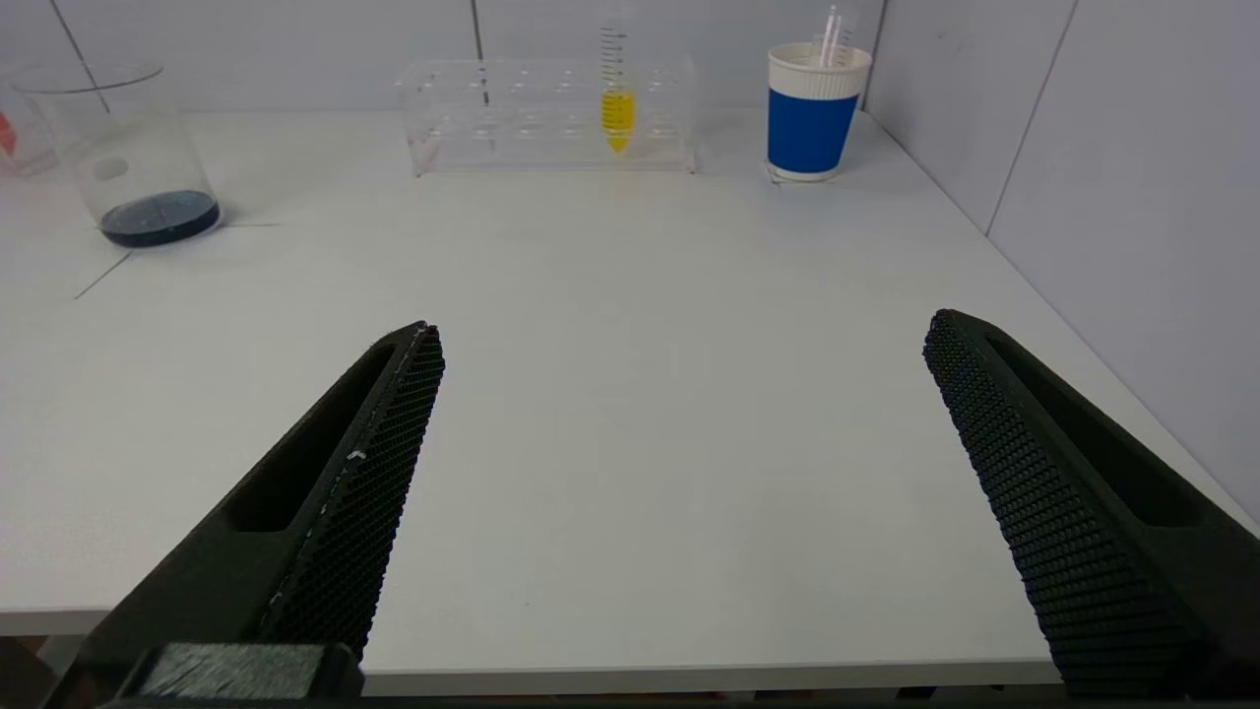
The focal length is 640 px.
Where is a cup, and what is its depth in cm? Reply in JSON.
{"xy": [815, 92], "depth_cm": 46.9}
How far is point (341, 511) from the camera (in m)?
0.082
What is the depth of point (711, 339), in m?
0.355
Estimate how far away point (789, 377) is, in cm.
32.9
